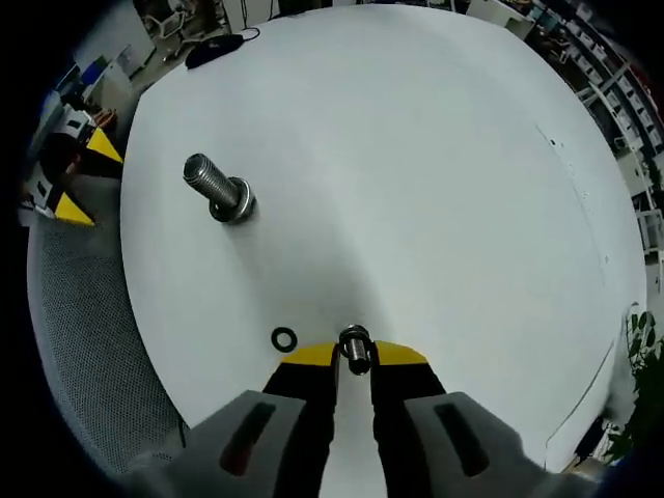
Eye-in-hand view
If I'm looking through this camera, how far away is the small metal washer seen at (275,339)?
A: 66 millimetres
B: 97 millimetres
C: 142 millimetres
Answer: C: 142 millimetres
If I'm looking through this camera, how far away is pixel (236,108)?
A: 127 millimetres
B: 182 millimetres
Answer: B: 182 millimetres
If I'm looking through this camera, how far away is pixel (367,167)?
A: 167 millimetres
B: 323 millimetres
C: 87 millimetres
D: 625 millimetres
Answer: A: 167 millimetres
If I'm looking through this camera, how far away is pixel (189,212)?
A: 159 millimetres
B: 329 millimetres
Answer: A: 159 millimetres
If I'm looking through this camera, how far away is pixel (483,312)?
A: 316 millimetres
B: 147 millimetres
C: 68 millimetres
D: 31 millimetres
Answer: B: 147 millimetres
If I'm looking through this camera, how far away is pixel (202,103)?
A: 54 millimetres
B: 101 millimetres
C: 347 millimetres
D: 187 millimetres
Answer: D: 187 millimetres
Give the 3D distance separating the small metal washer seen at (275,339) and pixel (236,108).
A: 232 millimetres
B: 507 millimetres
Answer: A: 232 millimetres
